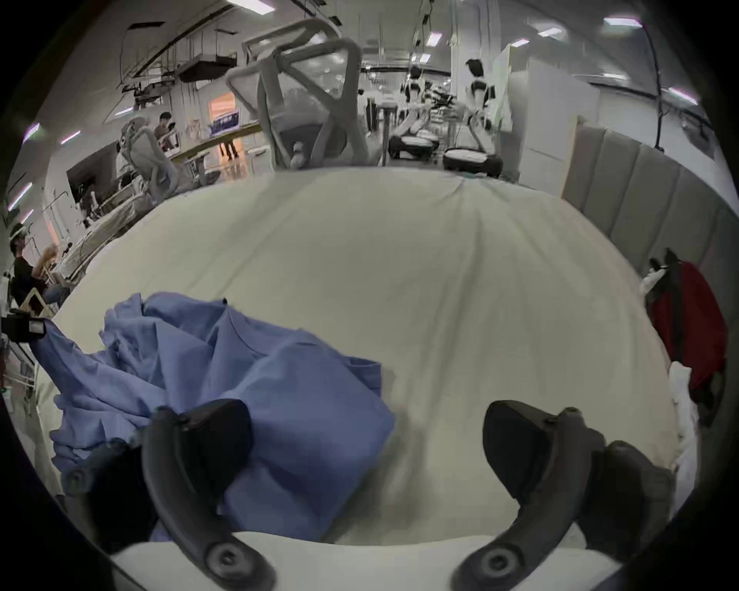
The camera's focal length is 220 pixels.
camera to pixel <291, 122> distance pls
Measure in inches. Number only. 24.1
Is pixel <393, 360> nearer to the point the photo was taken from than pixel <418, 249>? Return a boolean. True
Is pixel <359, 366> farther from the camera than pixel <221, 276>? Return a boolean. False
Would you say pixel <394, 484> sits under 2 in away from the camera? Return a boolean. False
Next, the distance between pixel <359, 366> and pixel <221, 276>. Measure in inches. Number only. 10.0
